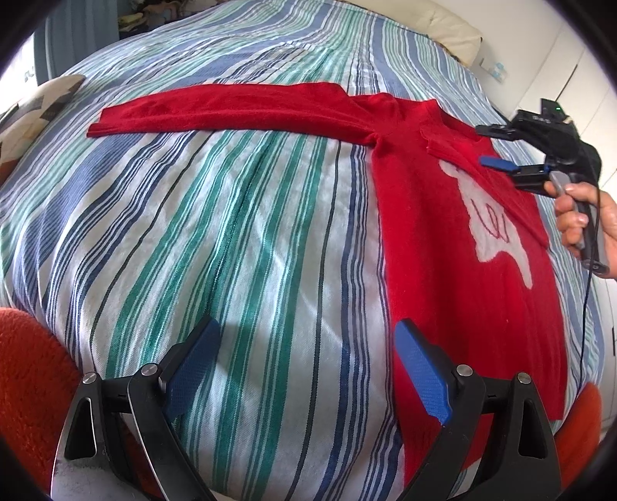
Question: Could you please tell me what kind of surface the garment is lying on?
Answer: It is lying on a bed with a striped cover.

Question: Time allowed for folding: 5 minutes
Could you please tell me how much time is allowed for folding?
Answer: The time allowed for folding is 5 minutes.

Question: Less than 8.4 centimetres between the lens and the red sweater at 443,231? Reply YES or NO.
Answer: NO

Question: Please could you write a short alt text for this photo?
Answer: A red long-sleeved garment lies on a striped bed while a hand holds a black gripper device at the right.

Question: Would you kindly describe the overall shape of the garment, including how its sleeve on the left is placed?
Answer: T-like, with one sleeve stretched out

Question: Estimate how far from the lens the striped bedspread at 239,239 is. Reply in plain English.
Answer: Approximately 14.3 centimetres.

